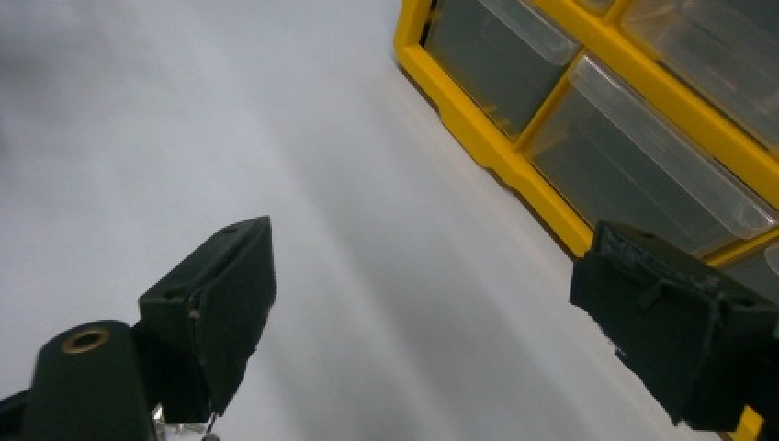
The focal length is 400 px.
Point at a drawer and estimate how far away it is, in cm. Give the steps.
Location: (631, 173)
Endpoints: (554, 108), (716, 247)
Apparent size = sqrt((716 - 554)^2 + (247 - 108)^2) = 213 px
Real size ≈ 11.0 cm
Distance from the camera = focal length * real size / apparent size = 400 * 11.0 / 213 = 20.7 cm
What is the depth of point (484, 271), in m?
0.25
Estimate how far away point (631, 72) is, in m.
0.19
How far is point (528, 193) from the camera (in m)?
0.27
